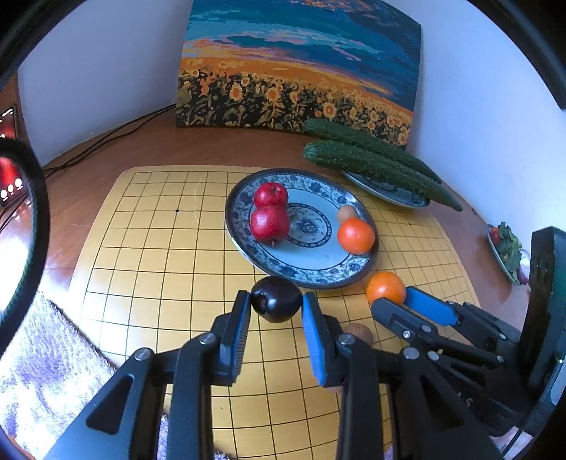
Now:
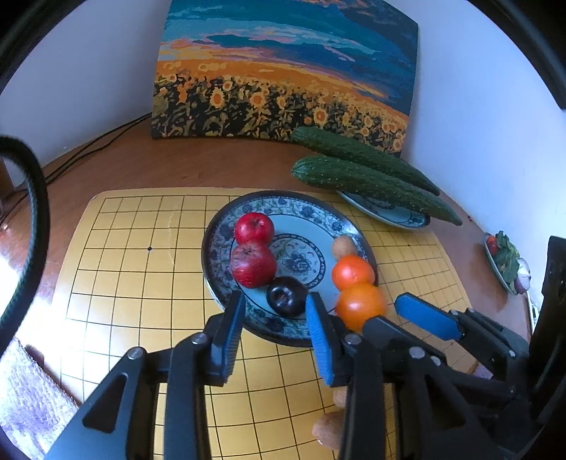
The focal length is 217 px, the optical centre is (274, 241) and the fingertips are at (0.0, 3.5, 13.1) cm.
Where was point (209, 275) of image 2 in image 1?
[231, 229]
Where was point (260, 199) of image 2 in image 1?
[275, 175]
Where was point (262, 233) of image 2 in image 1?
[279, 198]
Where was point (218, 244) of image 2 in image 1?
[239, 207]
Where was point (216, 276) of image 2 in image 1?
[237, 231]
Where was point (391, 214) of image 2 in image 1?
[393, 195]
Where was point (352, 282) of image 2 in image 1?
[355, 240]
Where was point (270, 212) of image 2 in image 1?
[283, 186]
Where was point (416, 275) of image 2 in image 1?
[416, 249]
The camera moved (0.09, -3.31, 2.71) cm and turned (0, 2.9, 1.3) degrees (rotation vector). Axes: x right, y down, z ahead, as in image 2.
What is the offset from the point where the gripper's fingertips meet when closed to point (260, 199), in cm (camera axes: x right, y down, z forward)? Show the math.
Same point in image 1: (275, 175)
Lens distortion: too large to triangulate
Depth by eye ~ 20.6 cm
Right of the camera = (x - centre x) * depth / focal length = (260 - 274) * 20.6 / 217 = -1.3 cm
Down from the camera = (y - centre y) * depth / focal length = (199 - 241) * 20.6 / 217 = -4.0 cm
From the fingertips = (right, down, depth) - fingertips = (-1.3, -4.0, 20.6) - (0.0, 3.5, 13.1) = (-1.3, -7.5, 7.5) cm
If I closed now, would that point be between the fingertips? no
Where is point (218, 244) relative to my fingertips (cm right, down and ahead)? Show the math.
Same point in image 1: (239, 207)
Lens distortion: small
With the camera's turn undone = (239, 207) rotated by (0, -2.9, -1.3) degrees = (227, 208)
Parallax in y = 208 - 244 = -36 px
Pixels from centre = 208 - 241 = -33 px
Depth = (focal length * move down - pixels from centre * move ahead) / parallax = (217 * (-3.31) - (-33) * 2.71) / (-36) = (-718.27 - (-89.43)) / (-36) = -628.84 / (-36) = 17.5 cm
Right of the camera = (x - centre x) * depth / focal length = (218 - 274) * 17.5 / 217 = -4.5 cm
Down from the camera = (y - centre y) * depth / focal length = (244 - 241) * 17.5 / 217 = 0.2 cm
From the fingertips = (right, down, depth) - fingertips = (-4.5, 0.2, 17.5) - (0.0, 3.5, 13.1) = (-4.5, -3.3, 4.4) cm
If I closed now, would that point be between the fingertips? no
